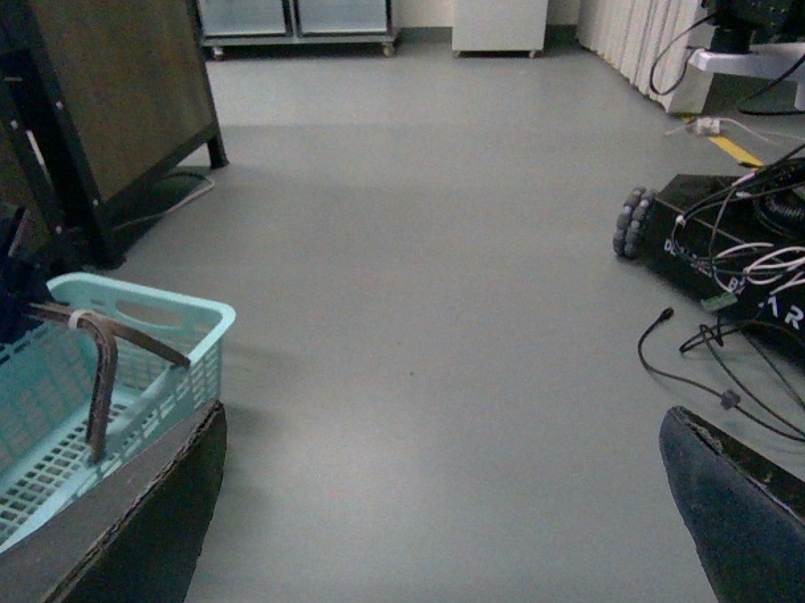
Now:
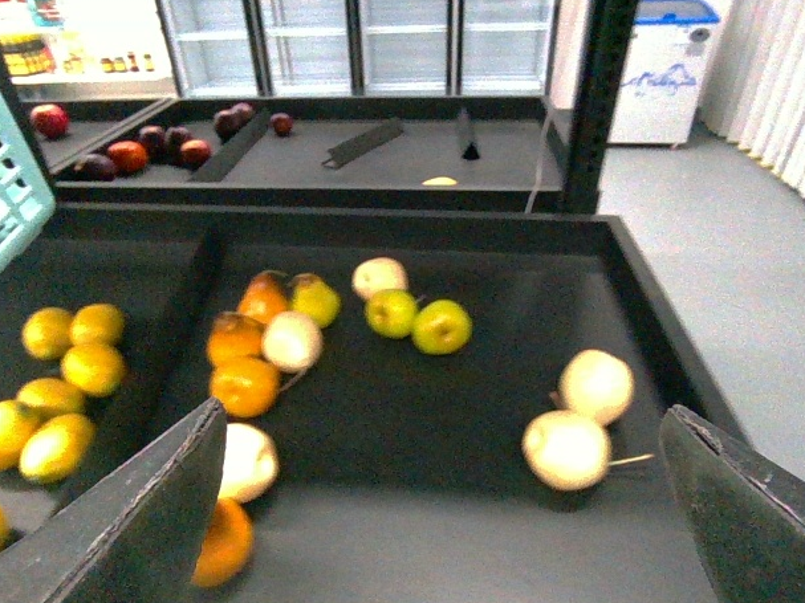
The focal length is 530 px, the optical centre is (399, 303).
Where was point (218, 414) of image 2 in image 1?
on the gripper
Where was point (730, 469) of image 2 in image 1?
on the gripper
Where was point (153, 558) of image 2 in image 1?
on the gripper
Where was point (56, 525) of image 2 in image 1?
on the gripper
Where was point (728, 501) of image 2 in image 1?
on the gripper
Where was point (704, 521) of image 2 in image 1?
on the gripper
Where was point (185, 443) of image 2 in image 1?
on the gripper
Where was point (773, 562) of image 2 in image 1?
on the gripper
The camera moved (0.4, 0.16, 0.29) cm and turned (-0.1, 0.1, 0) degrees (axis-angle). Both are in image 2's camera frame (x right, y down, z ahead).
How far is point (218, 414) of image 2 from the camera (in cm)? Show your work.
Match in image 1: it moves with the camera, so can't triangulate
Depth ≈ 9.6 cm
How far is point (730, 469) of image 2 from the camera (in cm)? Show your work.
Match in image 1: it moves with the camera, so can't triangulate
Depth ≈ 8.1 cm
